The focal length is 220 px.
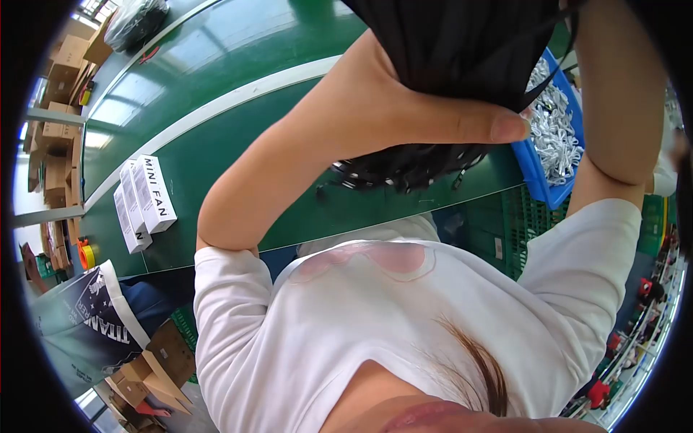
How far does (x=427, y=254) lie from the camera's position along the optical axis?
0.220 m

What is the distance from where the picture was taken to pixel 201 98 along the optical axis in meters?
0.364

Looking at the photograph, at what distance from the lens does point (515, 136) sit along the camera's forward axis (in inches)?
2.83

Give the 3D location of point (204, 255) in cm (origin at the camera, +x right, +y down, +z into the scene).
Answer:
(-18.1, 5.8, 21.9)

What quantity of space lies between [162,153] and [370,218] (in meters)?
0.509

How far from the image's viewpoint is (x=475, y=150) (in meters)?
0.371

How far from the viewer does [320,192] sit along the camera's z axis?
1.235ft

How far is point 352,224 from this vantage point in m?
0.389

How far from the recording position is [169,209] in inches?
14.43

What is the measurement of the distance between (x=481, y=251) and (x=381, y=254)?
0.955 metres

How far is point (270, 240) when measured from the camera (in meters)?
0.396

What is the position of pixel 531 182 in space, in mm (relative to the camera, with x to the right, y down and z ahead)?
(366, -51, 353)

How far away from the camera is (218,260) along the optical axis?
21.3cm

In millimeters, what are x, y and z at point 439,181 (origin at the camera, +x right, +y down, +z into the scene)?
(153, -46, 380)

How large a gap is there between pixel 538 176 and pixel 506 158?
0.089 m
